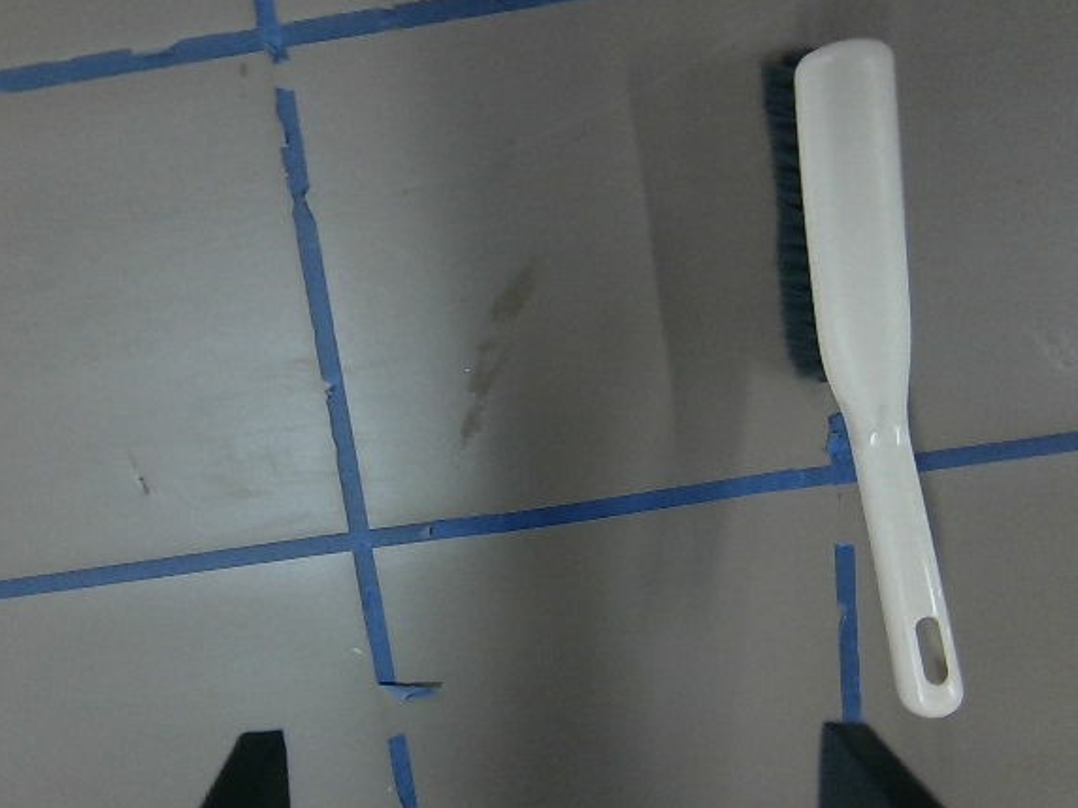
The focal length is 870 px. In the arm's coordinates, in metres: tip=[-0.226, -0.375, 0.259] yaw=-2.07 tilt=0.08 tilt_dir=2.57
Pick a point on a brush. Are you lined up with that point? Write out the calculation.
Brush: at (862, 341)
Going straight down, the gripper lands at: (511, 445)
Error right in the image: about 0.142 m
Error up in the image: about 0.052 m
Image right, in the arm's axes = (cos(yaw), sin(yaw)) = (cos(-2.07), sin(-2.07)) = (-0.479, -0.878)
Image up, in the arm's axes = (-sin(yaw), cos(yaw)) = (0.878, -0.479)
Move = error right * image right + error up * image up = 0.142 * (-0.479, -0.878) + 0.052 * (0.878, -0.479) = (-0.022, -0.150) m
Target = tip + move = (-0.226, -0.375) + (-0.022, -0.150) = (-0.248, -0.525) m
Distance to move = sqrt((-0.022)^2 + (-0.150)^2) = 0.152 m
Lined up (within 0.02 m)? 0.152 >= 0.02, so no
